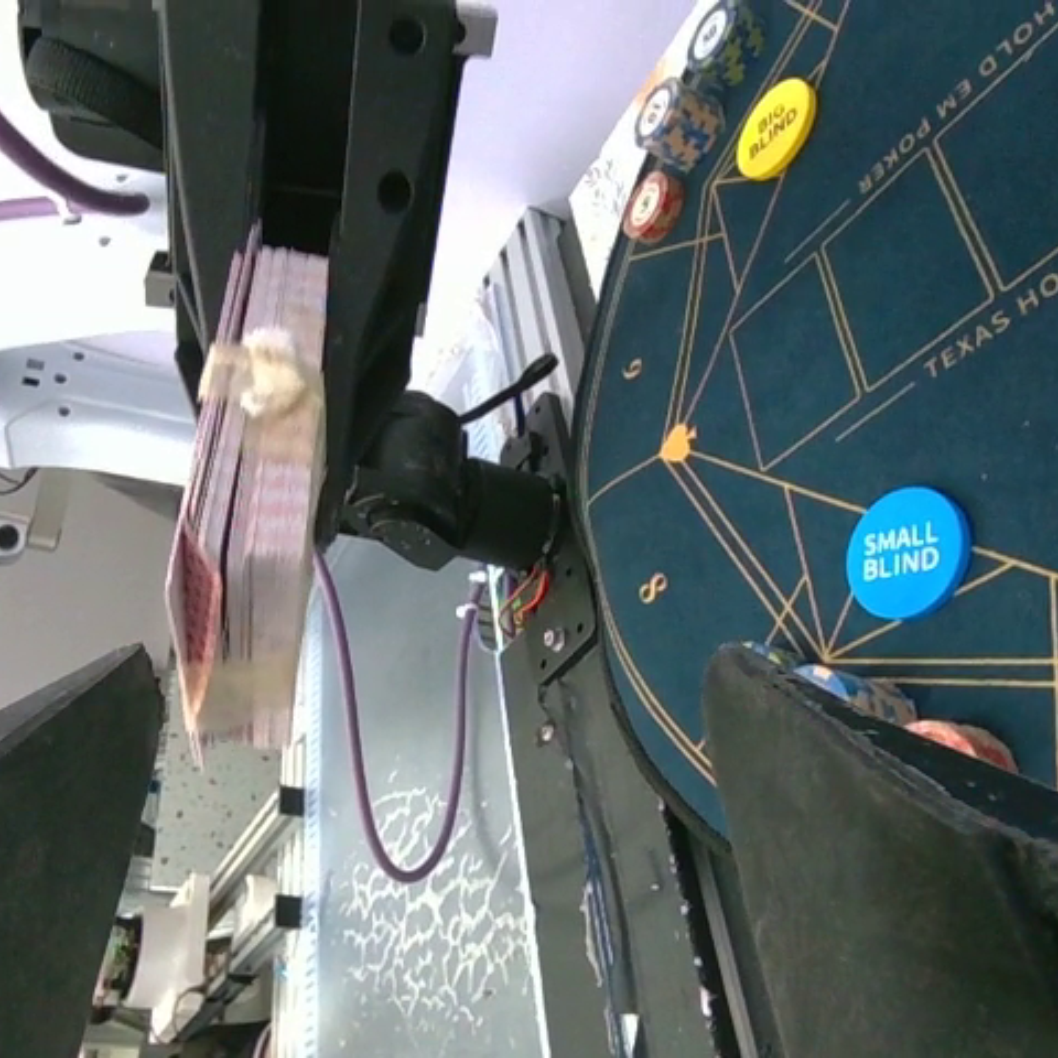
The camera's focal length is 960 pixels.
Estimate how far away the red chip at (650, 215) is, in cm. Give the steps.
Physical size ≈ 4.0 cm
Edge pixels: (637, 241), (670, 176)
Size in the image = √((670 − 637)² + (241 − 176)²) = 73 px
Distance = focal length × physical size / size in the image = 960 × 4.0 / 73 = 52.6 cm
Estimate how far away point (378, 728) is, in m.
0.797
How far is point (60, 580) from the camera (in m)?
2.222
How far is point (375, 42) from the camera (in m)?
0.205
